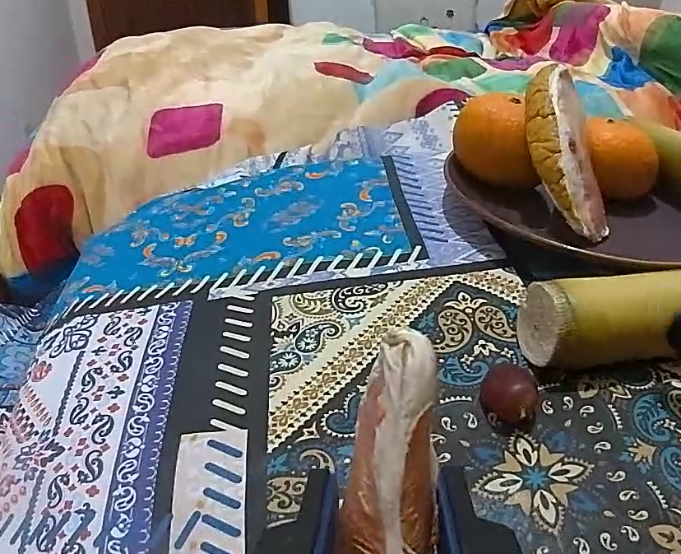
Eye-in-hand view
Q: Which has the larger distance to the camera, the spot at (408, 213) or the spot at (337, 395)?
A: the spot at (408, 213)
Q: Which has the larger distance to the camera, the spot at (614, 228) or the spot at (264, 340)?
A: the spot at (614, 228)
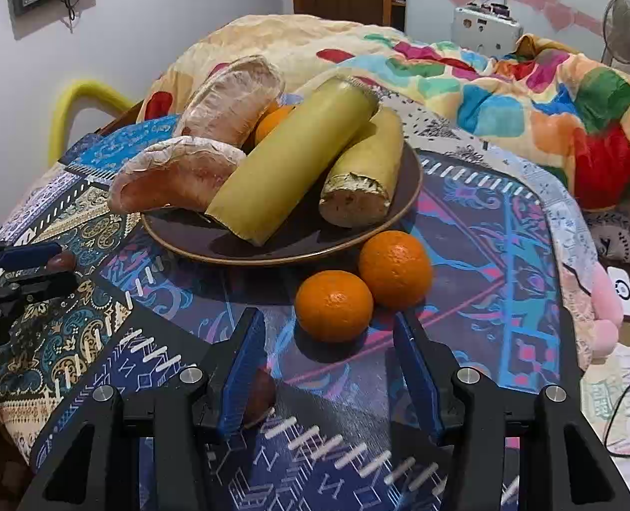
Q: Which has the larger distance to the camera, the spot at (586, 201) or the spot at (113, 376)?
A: the spot at (586, 201)
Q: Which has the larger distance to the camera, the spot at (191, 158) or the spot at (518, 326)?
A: the spot at (191, 158)
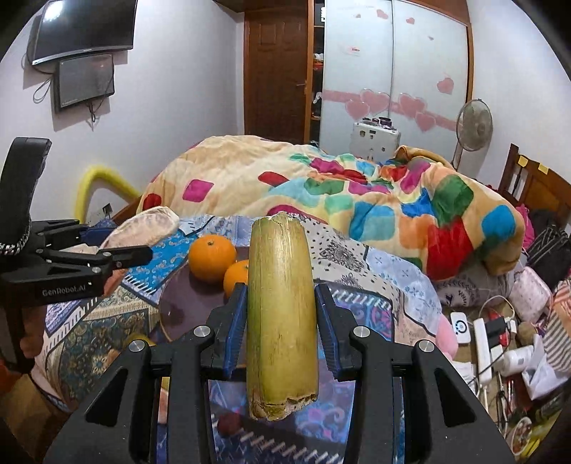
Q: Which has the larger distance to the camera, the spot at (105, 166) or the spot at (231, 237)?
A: the spot at (105, 166)
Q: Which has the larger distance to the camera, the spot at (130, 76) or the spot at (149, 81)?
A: the spot at (149, 81)
